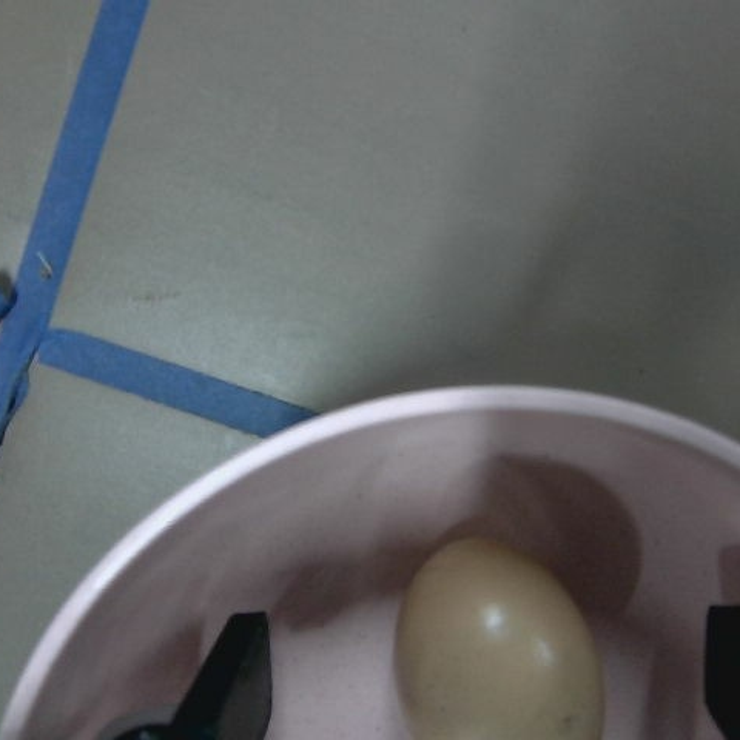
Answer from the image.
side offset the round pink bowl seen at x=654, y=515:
Right by 1.4 in.
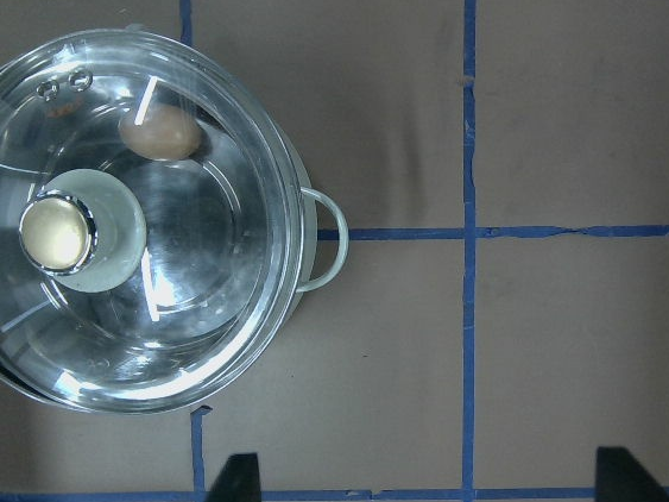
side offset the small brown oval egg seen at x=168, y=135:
Left by 6.7 in.
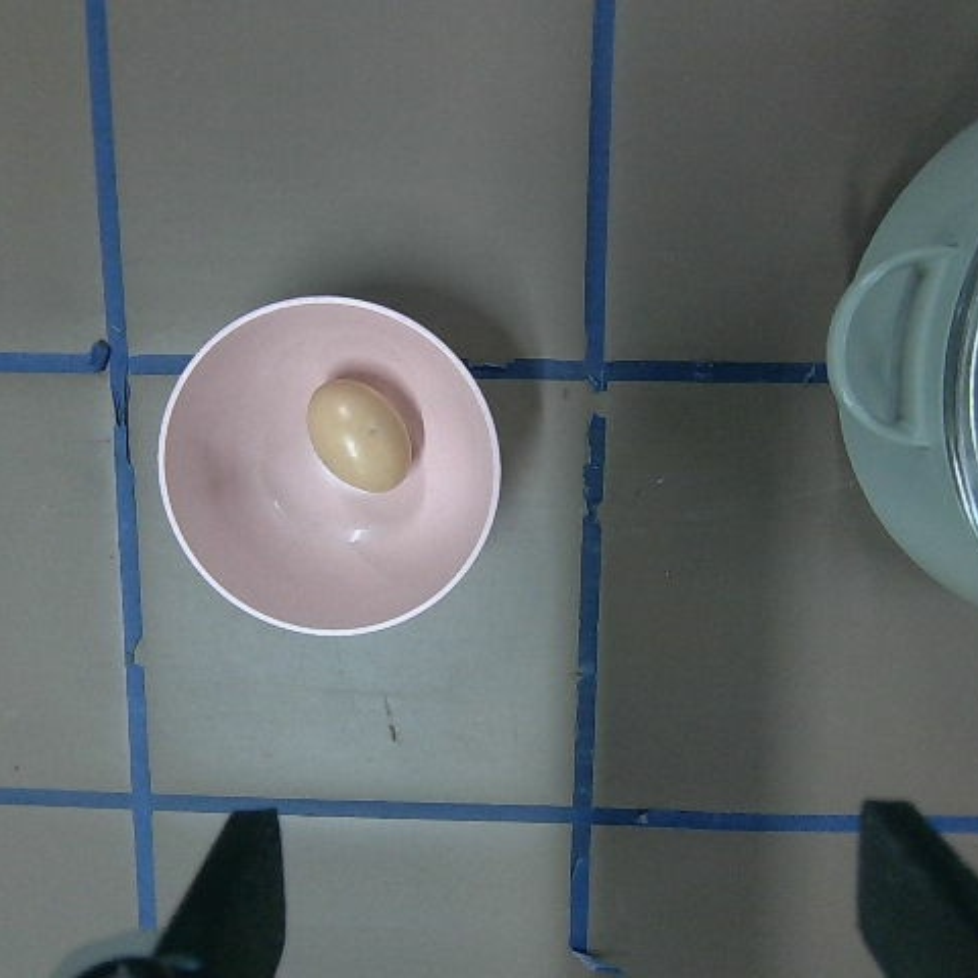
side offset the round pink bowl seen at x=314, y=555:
Left by 3.9 in.
